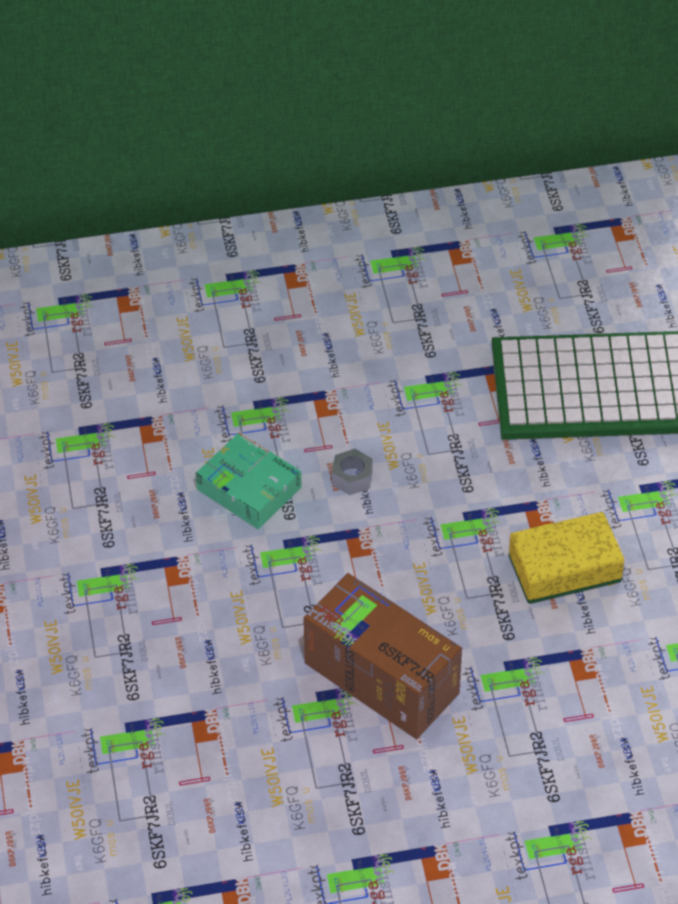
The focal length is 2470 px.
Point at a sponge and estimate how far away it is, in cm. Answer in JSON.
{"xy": [566, 557], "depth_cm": 237.6}
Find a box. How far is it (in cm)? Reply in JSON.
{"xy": [248, 480], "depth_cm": 244.8}
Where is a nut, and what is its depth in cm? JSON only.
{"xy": [352, 463], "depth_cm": 248.5}
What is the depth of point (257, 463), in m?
2.462
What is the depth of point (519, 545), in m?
2.386
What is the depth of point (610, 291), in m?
2.639
